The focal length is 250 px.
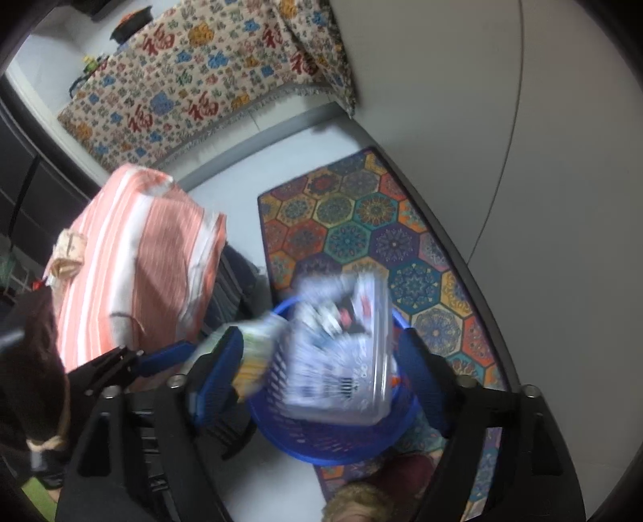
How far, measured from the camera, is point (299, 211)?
31.85 inches

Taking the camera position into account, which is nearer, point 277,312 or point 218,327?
point 277,312

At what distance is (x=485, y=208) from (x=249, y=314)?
0.627 meters

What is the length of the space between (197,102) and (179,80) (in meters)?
0.131

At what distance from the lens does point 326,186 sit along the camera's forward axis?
82.8cm

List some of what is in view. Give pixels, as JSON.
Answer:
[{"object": "clear plastic box", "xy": [342, 361]}, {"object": "crumpled paper scrap", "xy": [70, 253]}]

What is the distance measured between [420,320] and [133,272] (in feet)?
1.839

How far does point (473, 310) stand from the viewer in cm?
50.5

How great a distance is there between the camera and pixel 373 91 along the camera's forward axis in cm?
49.6

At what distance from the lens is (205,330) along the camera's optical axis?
396mm

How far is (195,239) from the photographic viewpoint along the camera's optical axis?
1.078 feet

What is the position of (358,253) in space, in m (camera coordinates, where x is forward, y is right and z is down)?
(0.671, 0.109, -0.032)

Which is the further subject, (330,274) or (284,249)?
(284,249)

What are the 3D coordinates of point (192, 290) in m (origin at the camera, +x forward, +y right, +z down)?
(0.301, -0.169, 0.034)

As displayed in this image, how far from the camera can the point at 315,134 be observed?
39.68 inches

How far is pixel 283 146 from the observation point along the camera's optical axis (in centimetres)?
103.1

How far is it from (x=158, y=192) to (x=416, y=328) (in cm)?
60.8

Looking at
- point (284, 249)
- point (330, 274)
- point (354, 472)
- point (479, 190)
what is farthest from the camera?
point (284, 249)
